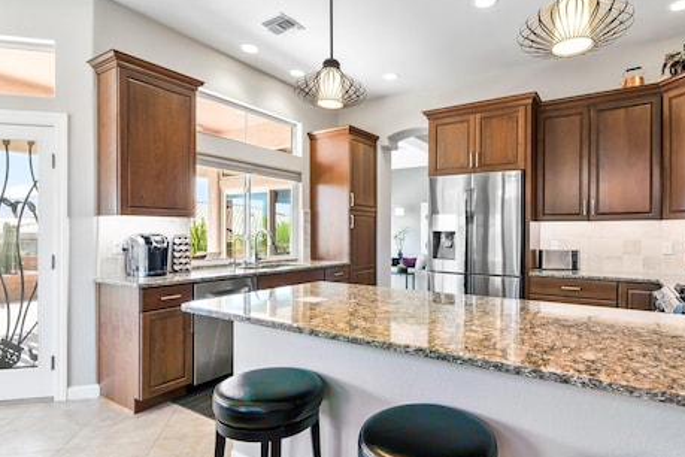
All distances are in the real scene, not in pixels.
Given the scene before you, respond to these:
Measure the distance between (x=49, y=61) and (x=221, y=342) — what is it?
2580mm

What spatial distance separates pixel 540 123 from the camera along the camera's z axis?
12.2 feet

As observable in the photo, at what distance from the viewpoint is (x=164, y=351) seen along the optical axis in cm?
303

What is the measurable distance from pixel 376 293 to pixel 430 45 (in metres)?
2.81

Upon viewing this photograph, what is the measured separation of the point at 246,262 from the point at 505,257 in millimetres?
2684

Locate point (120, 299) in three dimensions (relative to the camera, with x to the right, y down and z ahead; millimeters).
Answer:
(-1601, 523, 3045)

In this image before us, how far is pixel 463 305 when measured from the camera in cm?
175

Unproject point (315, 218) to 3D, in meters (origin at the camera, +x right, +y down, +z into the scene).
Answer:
(-0.32, -0.12, 5.15)

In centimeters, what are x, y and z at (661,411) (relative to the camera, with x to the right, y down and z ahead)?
(86, 49, 96)

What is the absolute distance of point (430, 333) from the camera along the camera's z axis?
129 cm

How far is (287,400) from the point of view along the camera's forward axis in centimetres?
142

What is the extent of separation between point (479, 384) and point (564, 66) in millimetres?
3881

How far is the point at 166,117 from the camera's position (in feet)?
11.1

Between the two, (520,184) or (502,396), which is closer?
(502,396)

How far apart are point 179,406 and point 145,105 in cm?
231

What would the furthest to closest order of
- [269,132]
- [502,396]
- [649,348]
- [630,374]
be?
[269,132] > [502,396] > [649,348] > [630,374]

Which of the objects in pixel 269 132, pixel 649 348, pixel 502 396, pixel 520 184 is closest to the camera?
pixel 649 348

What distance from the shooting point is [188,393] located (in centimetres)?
330

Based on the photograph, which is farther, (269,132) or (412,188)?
(412,188)

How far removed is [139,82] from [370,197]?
2859 mm

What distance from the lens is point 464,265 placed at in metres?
3.80

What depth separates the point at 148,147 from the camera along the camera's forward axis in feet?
10.7
